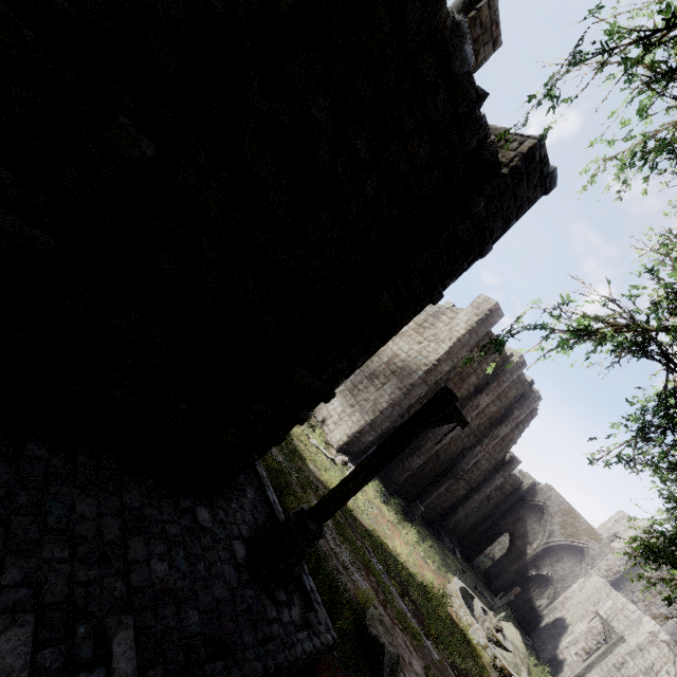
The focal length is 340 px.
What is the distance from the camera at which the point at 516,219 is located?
674 cm

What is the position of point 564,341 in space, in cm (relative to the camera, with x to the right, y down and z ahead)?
(241, 3, 362)

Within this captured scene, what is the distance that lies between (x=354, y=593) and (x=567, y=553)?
2889 cm

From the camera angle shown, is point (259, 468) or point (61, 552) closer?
point (61, 552)

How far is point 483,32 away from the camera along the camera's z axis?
9281 mm

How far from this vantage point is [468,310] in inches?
771

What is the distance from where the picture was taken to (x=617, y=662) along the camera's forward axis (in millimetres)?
18609

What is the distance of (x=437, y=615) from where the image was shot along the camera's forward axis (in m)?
12.8

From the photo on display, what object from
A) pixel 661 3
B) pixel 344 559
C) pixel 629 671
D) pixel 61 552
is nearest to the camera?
pixel 661 3

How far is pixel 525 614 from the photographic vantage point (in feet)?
92.6

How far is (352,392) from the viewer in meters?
21.7

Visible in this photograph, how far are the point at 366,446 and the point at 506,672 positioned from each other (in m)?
10.8

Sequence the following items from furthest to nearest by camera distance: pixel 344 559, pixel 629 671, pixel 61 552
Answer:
pixel 629 671 → pixel 344 559 → pixel 61 552

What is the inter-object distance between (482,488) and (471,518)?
4.17 meters

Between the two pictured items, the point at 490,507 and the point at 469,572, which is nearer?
the point at 469,572

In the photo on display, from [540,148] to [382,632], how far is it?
11461mm

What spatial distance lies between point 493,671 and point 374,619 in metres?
8.31

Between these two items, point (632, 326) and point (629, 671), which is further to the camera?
point (629, 671)

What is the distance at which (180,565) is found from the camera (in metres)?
5.00

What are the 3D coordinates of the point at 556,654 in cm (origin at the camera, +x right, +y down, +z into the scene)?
(1472, 2128, 2281)

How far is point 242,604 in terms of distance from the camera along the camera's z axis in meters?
5.36

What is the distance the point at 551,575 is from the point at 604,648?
468 inches

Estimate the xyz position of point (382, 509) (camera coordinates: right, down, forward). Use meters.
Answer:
(2.22, 8.66, 17.16)
